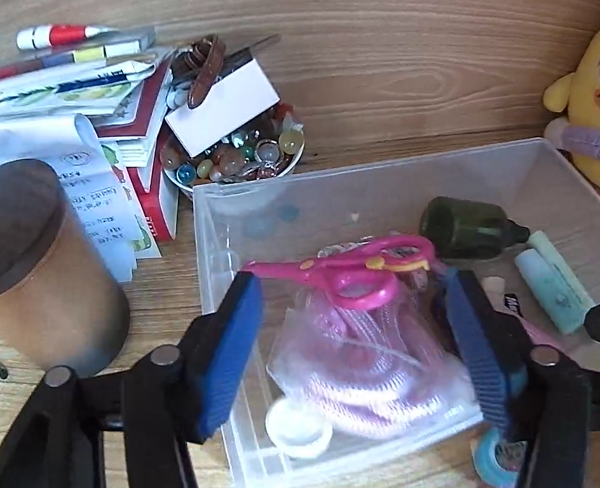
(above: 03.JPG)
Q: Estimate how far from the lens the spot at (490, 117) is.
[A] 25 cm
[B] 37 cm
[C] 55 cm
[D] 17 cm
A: B
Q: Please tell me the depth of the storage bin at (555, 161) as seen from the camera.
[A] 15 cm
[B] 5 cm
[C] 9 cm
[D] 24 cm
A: D
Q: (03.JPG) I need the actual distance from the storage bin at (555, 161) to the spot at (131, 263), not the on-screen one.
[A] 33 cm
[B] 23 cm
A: A
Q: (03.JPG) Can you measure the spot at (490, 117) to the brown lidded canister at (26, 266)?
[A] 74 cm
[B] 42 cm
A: B
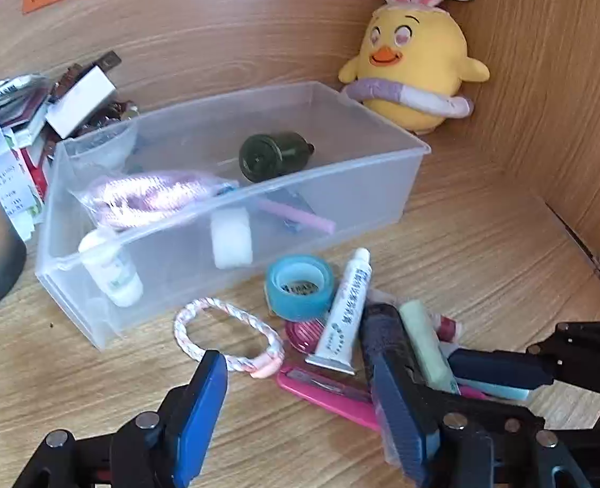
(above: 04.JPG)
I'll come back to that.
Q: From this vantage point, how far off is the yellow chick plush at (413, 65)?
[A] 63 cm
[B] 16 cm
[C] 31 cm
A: C
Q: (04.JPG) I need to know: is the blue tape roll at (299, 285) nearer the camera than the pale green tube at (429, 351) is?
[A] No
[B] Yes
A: A
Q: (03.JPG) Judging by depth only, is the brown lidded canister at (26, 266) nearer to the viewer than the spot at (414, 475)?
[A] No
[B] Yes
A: B
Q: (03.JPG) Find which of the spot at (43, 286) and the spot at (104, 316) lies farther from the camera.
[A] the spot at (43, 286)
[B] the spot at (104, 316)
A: B
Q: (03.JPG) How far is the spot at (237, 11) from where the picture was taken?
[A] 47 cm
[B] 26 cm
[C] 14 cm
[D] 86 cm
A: B
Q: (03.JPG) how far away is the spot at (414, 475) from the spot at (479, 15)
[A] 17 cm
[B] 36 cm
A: B
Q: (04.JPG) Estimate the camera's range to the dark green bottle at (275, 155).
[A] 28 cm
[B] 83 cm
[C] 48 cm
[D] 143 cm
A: A
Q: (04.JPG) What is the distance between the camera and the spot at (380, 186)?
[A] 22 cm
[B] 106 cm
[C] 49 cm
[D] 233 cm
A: A
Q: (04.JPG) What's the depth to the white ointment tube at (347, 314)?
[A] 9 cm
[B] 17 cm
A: B
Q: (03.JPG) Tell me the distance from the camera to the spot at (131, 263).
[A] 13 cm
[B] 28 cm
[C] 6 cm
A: B
